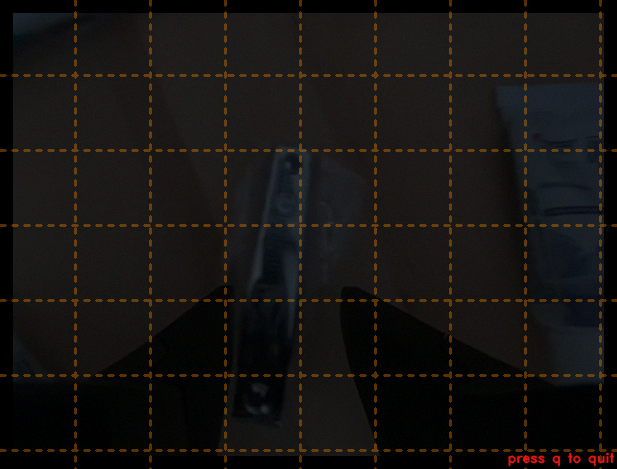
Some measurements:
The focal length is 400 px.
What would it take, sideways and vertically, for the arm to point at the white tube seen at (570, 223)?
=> Jog 8.7 cm right and 1.8 cm up.
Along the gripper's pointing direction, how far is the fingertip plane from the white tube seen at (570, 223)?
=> 2.0 cm.
